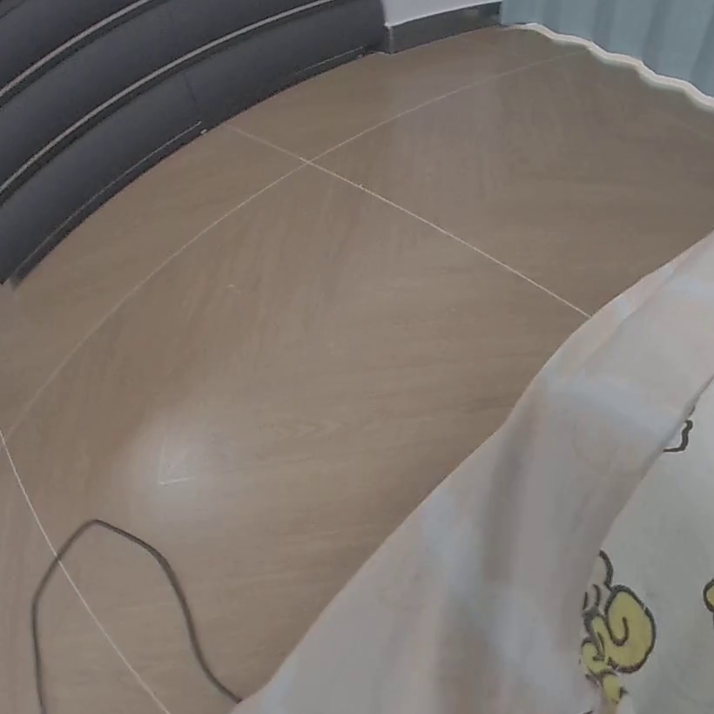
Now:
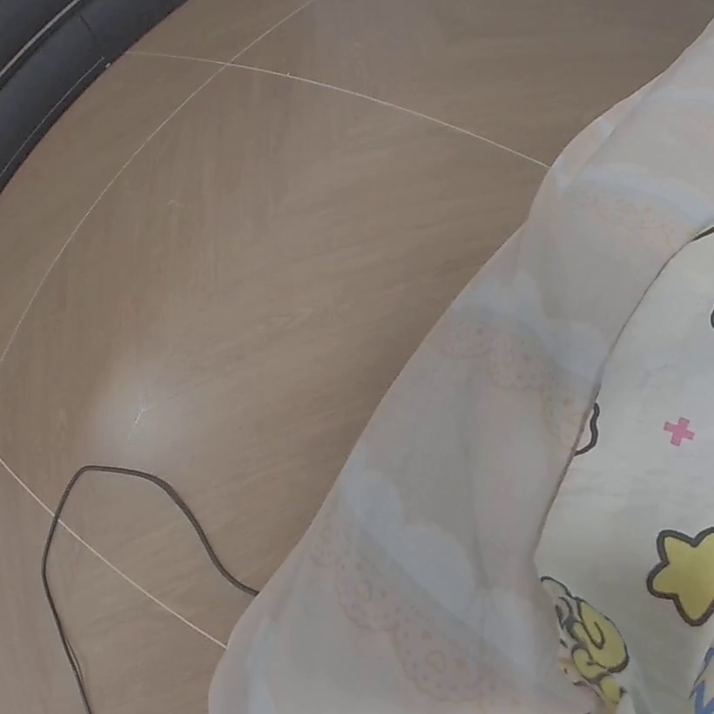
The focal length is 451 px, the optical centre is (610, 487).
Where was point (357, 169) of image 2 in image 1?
[407, 293]
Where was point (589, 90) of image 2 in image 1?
[637, 243]
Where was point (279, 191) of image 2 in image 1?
[331, 300]
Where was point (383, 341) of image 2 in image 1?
[401, 470]
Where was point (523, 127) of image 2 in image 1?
[570, 273]
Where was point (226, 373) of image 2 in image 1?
[246, 469]
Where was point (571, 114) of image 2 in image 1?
[617, 265]
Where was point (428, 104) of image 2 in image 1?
[484, 239]
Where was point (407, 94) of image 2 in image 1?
[465, 226]
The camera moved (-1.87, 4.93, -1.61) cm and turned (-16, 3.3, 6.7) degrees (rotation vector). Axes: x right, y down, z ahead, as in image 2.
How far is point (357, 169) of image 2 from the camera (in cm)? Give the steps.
In image 1: (407, 293)
Lens distortion: too large to triangulate
Depth by eye ~ 53.2 cm
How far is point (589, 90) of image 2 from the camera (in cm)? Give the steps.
In image 1: (637, 243)
Lens distortion: too large to triangulate
Depth by eye ~ 64.9 cm
